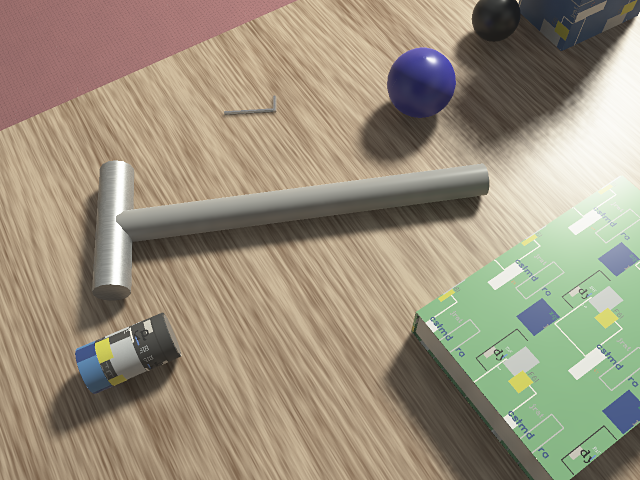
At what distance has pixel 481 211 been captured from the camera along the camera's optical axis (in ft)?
1.562

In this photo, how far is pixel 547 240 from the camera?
420 millimetres

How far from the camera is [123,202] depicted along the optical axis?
0.467 m

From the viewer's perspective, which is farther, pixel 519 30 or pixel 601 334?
pixel 519 30

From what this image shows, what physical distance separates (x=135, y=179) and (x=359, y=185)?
7.43 inches

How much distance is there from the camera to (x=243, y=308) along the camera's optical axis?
1.455 ft

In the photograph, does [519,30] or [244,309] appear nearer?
[244,309]

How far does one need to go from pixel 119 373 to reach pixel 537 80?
0.423 m

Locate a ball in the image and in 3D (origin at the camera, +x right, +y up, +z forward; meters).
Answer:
(495, 19), at (0.154, 0.194, 0.534)

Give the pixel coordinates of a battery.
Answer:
(127, 353)

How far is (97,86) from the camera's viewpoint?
1.517 metres

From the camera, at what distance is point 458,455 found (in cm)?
38.7

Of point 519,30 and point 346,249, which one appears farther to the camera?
point 519,30

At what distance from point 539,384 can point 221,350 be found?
212 millimetres

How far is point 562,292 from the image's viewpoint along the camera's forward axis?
401 mm

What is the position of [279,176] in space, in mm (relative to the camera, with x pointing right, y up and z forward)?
(-33, 52, 501)

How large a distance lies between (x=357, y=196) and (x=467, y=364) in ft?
0.495

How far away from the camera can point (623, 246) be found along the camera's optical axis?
41.6 centimetres

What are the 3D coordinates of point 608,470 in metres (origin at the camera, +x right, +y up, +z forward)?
(0.180, -0.144, 0.379)
